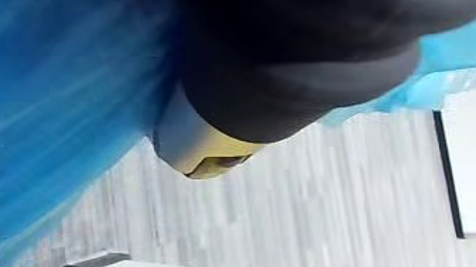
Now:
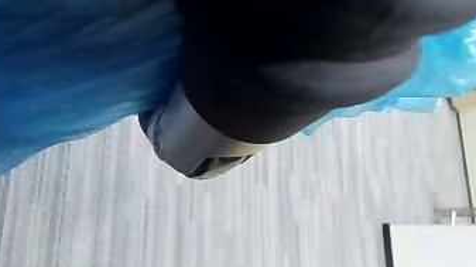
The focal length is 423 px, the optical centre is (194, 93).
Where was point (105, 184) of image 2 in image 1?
hidden
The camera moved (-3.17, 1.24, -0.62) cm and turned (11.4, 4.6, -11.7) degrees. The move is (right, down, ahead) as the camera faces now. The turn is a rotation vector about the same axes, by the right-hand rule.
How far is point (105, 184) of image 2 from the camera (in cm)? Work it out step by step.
Match in image 1: hidden, so can't triangulate
Depth by eye: about 84.8 cm
